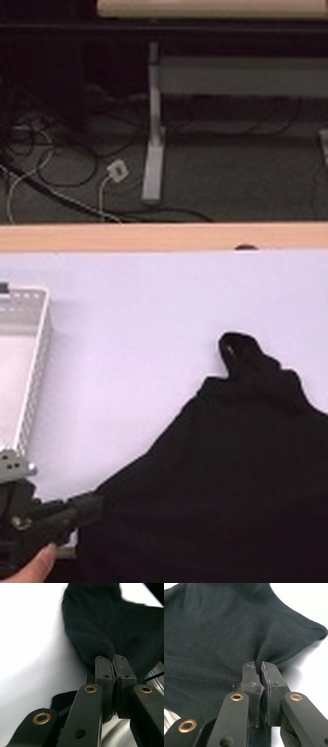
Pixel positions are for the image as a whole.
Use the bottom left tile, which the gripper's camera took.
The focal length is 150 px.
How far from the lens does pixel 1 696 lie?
183mm

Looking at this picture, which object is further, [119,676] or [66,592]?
[66,592]

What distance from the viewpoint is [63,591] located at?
1.031ft

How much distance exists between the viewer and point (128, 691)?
0.083 m

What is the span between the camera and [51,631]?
0.254 metres

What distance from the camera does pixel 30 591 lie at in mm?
277

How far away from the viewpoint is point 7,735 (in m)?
0.167

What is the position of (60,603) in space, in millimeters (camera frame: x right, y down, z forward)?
(-41, -120, 294)

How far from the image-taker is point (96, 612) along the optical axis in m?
0.299

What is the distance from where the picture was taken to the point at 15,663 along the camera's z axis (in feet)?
0.678

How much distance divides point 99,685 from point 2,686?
5.79 inches

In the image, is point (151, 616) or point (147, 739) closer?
point (147, 739)

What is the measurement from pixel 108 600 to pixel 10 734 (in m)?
0.312

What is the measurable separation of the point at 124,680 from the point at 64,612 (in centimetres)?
22.3

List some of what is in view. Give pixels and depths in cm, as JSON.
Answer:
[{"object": "black cloth", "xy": [115, 627], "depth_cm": 29.9}]

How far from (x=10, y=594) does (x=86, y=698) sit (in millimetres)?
258

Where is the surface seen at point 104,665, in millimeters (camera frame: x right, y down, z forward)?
(16, 0, 103)

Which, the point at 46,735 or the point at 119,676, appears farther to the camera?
the point at 119,676
